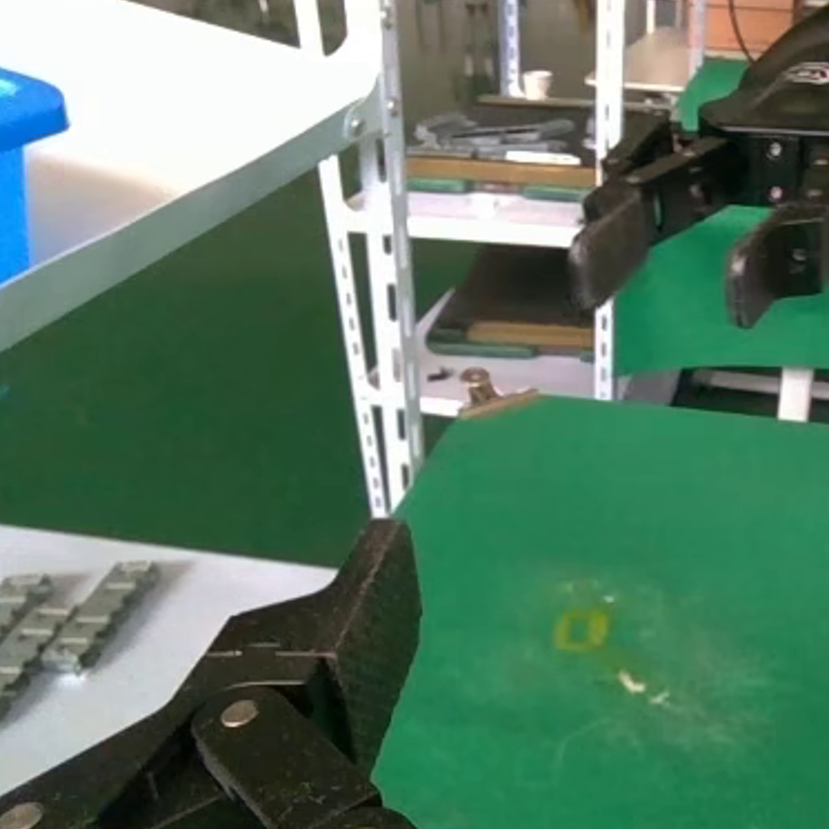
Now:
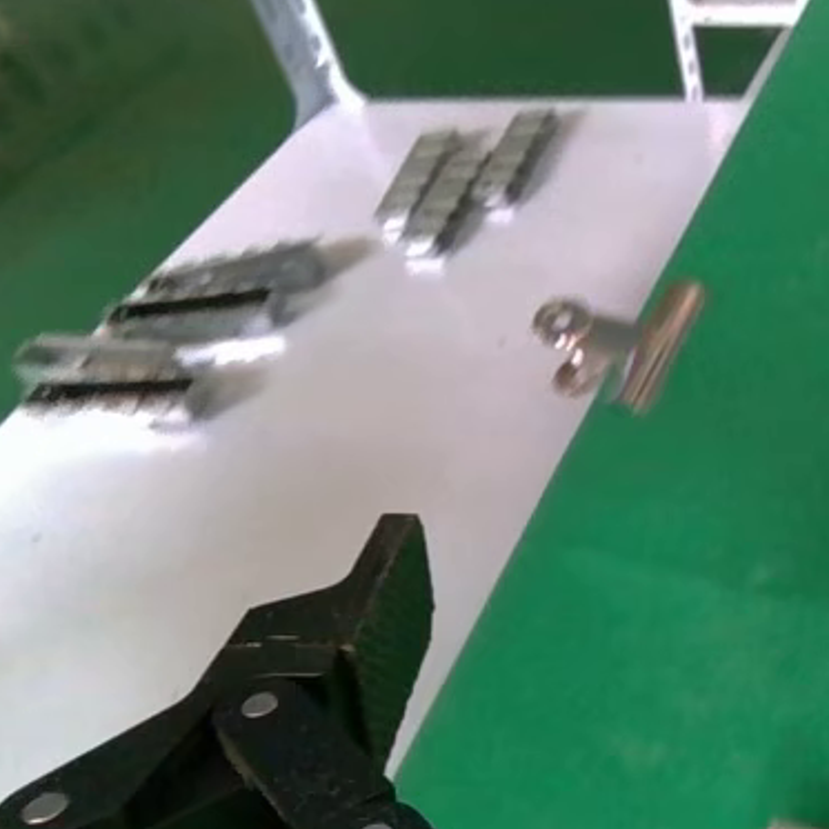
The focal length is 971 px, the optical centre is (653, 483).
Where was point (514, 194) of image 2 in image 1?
[89, 661]
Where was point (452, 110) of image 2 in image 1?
[53, 543]
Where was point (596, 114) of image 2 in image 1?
[201, 571]
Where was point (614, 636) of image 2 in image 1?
out of view
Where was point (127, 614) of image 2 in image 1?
out of view
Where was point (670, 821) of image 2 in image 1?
out of view
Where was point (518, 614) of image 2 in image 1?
out of view
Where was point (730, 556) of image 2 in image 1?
out of view
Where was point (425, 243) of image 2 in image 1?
out of view
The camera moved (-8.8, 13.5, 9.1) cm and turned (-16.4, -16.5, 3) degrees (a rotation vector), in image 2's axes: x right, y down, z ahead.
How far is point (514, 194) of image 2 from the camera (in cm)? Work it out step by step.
In image 1: (89, 661)
Lens distortion: small
Corrected for the turn = (89, 661) rotated by (16.4, 16.5, -3) degrees = (425, 394)
Disparity in y = 394 - 194 = 200 px
Pixels from centre = 394 - 483 = -89 px
Depth = (focal length × move down - pixels from centre × move ahead) / disparity = (971 × 13.5 - (-89) × 9.1) / 200 = (13108.5 - (-809.9)) / 200 = 13918.4 / 200 = 69.6 cm
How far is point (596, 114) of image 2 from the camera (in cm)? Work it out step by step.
In image 1: (201, 571)
Lens distortion: small
Corrected for the turn = (201, 571) rotated by (16.4, 16.5, -3) degrees = (504, 308)
Disparity in y = 308 - 114 = 194 px
Pixels from centre = 308 - 483 = -175 px
Depth = (focal length × move down - pixels from centre × move ahead) / disparity = (971 × 13.5 - (-175) × 9.1) / 194 = (13108.5 - (-1592.5)) / 194 = 14701 / 194 = 75.8 cm
